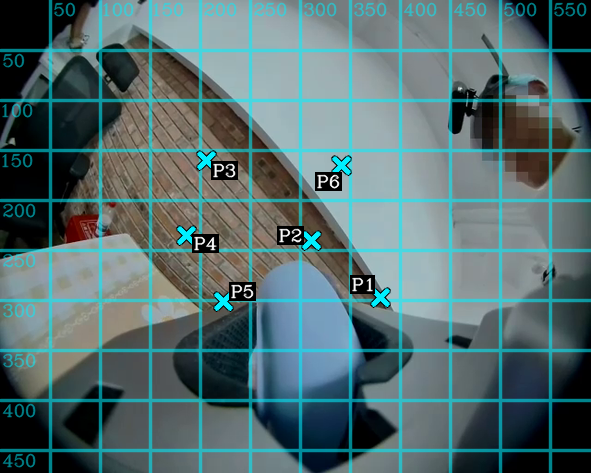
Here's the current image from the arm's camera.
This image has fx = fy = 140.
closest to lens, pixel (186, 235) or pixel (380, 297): Pixel (186, 235).
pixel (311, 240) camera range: 78 cm.
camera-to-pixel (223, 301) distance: 66 cm.
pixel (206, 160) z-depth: 58 cm.
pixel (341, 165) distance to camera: 60 cm.
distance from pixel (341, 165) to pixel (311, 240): 43 cm.
